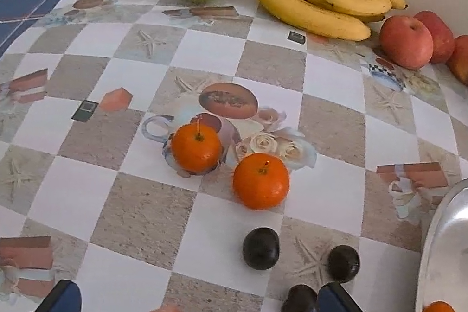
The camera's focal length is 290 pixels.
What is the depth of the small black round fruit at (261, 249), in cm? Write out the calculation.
Physical size ≈ 2.8 cm
Edges: (261, 227), (261, 270)
Size in pixels = 270 - 227 = 43 px
Depth = focal length * physical size / size in pixels = 290 * 2.8 / 43 = 18.9 cm
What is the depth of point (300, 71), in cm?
25.7
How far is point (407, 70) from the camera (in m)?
0.27
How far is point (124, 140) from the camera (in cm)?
23.7
